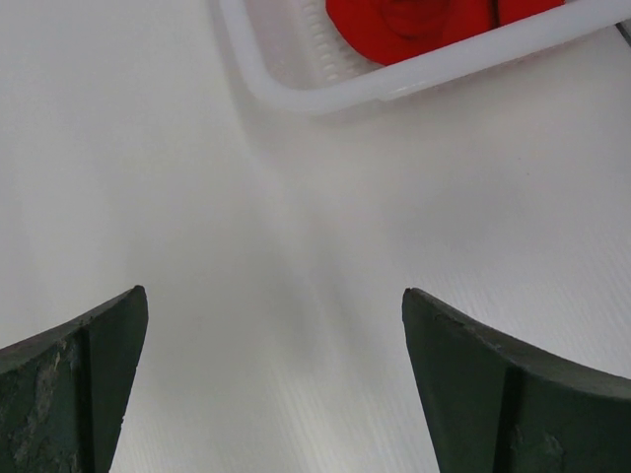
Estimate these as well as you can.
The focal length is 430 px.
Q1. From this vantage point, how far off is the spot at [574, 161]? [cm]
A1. around 29.5 centimetres

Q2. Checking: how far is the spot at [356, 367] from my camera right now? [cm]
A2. around 28.3 centimetres

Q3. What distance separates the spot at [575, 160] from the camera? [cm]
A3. around 29.5 centimetres

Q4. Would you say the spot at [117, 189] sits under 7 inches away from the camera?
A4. nope

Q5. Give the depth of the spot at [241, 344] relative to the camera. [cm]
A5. around 29.6 centimetres

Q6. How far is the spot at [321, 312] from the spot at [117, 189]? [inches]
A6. around 7.5 inches

